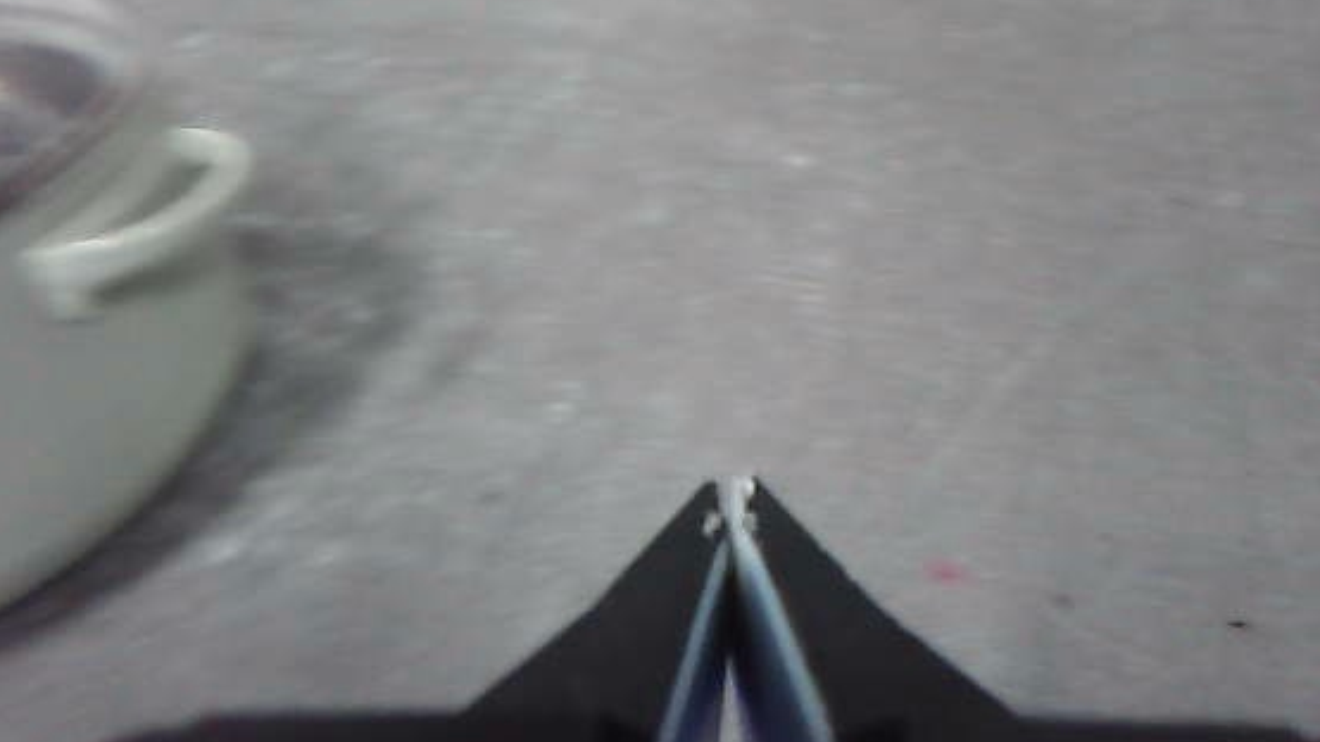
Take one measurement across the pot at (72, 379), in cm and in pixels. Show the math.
Actual size ≈ 19.0 cm
Edges: (104, 1), (104, 536)
Size in the image = 536 − 1 = 535 px
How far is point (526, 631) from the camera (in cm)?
33.5
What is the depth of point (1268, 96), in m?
0.592
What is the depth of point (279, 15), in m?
0.715
